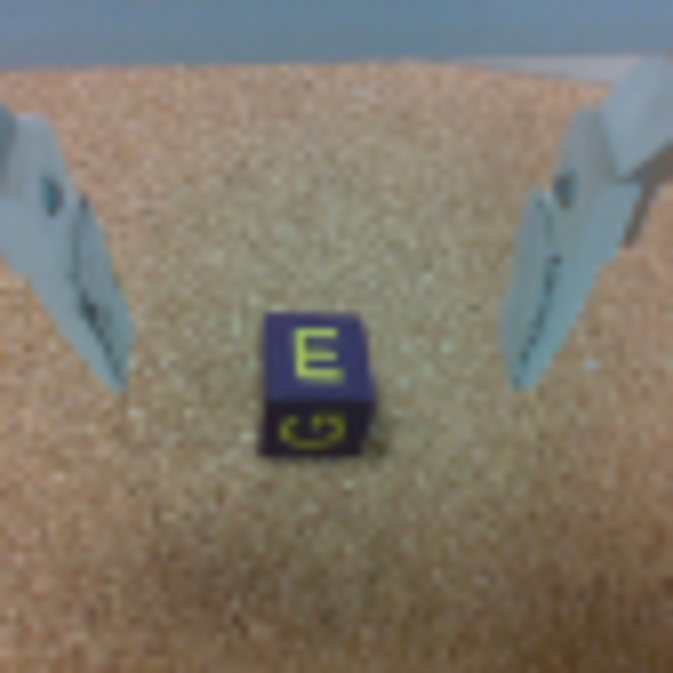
cork worktop in view: YES
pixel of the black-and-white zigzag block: no black-and-white zigzag block visible
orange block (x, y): not visible
purple block pixel: column 316, row 380
